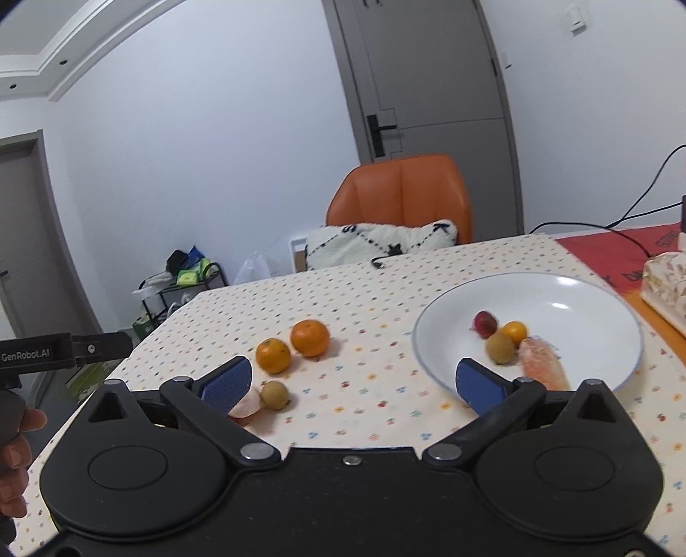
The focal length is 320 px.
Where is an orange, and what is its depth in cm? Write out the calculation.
Location: (273, 354)
Edge pixels: (261, 342), (285, 370)
Size in the image = √((285 − 261)² + (370 − 342)²) = 37 px
Actual size ≈ 3.9 cm
Distance = focal length × actual size / size in the image = 320 × 3.9 / 37 = 33.7 cm
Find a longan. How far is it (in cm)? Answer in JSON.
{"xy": [500, 348], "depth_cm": 24.8}
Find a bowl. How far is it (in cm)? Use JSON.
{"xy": [558, 296], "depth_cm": 29.1}
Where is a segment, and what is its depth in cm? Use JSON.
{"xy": [543, 362], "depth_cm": 21.2}
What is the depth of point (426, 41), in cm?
135.8
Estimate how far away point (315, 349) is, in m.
0.332
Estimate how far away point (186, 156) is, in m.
1.729
